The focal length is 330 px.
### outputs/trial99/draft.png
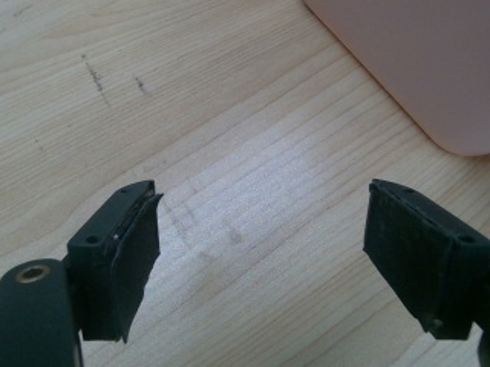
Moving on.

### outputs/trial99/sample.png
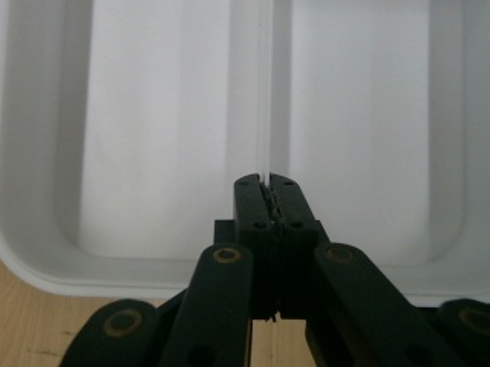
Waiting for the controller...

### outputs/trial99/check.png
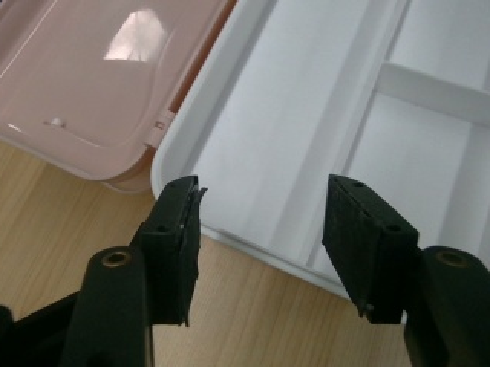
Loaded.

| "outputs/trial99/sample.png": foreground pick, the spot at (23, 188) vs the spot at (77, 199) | The spot at (23, 188). |
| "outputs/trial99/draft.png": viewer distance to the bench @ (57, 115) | 0.178 m. |
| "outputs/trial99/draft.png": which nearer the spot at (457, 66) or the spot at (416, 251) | The spot at (416, 251). |
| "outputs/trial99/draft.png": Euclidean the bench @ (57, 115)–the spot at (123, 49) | 0.054 m. |
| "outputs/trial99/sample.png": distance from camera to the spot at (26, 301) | 0.294 m. |
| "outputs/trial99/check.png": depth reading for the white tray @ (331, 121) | 0.177 m. |
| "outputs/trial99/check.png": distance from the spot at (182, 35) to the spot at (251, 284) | 0.186 m. |
